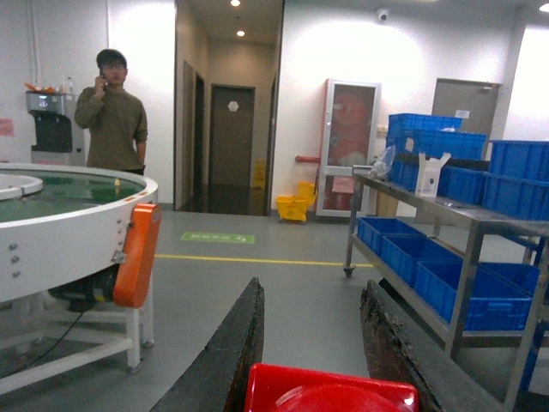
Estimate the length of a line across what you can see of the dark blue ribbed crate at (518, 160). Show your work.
Real span: about 16.4 cm
Opposite edges: (518, 177), (519, 141)
Apparent span = sqrt((519 - 518)^2 + (177 - 141)^2) = 36 px
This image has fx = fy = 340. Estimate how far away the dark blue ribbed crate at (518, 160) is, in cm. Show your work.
Distance from the camera = focal length * real span / apparent span = 340 * 16.4 / 36 = 154.9 cm
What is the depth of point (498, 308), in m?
1.485
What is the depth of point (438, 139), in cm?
208.0
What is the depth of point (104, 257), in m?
1.324
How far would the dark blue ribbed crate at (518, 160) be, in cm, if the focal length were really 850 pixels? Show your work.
Distance from the camera = focal length * real span / apparent span = 850 * 16.4 / 36 = 387.2 cm
